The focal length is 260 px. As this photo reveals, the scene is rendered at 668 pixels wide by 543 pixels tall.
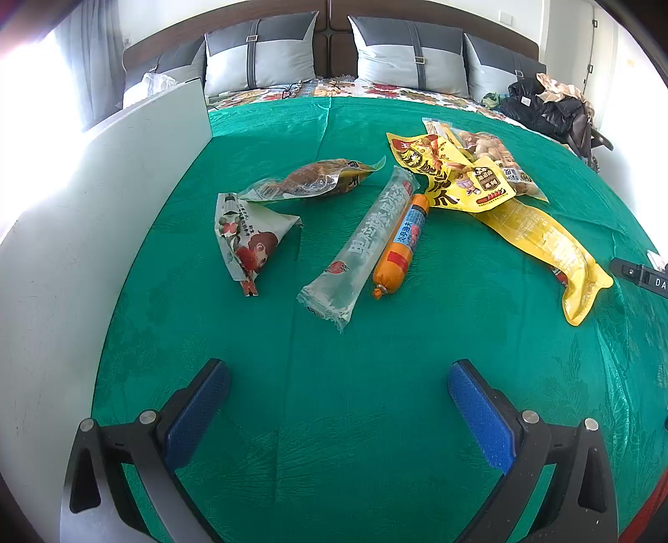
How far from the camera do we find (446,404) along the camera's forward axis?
10.1 cm

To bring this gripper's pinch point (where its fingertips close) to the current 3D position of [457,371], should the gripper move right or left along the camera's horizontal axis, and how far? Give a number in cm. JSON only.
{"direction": "right", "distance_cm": 5.2}

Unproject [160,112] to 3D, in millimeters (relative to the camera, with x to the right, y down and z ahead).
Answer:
(-173, -171, 162)

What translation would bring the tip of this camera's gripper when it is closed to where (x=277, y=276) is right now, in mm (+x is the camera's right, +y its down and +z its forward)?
(-34, -41, 13)

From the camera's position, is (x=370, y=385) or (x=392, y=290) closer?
(x=370, y=385)

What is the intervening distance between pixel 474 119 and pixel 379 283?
19.50 inches

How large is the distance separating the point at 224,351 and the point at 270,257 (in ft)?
0.210

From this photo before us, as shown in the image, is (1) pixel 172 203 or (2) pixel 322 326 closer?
(2) pixel 322 326

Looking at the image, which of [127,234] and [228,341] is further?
[127,234]

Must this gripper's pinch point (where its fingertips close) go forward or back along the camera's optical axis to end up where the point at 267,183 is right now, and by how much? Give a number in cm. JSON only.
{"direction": "forward", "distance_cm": 3.5}

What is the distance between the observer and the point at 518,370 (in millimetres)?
107

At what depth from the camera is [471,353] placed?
0.115 metres

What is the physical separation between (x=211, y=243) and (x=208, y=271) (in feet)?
0.087

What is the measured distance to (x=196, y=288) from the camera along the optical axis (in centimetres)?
14.0

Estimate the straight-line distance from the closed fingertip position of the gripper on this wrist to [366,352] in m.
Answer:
0.020

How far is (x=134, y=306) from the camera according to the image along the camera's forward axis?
132 millimetres

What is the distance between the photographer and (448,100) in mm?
787

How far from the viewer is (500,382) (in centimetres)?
10.4

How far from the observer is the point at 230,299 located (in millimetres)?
135

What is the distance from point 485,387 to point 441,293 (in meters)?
0.066

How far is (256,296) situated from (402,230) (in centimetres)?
9.2

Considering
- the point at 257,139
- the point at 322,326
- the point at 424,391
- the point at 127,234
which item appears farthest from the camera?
the point at 257,139

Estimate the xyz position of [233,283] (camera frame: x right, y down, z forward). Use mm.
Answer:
(-61, -2, 141)

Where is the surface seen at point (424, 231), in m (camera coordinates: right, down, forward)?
(0.060, -0.038, 0.166)

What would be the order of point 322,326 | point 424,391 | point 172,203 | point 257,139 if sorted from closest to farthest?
point 424,391 < point 322,326 < point 172,203 < point 257,139

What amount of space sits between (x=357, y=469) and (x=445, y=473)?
0.039 meters

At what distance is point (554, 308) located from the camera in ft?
0.419
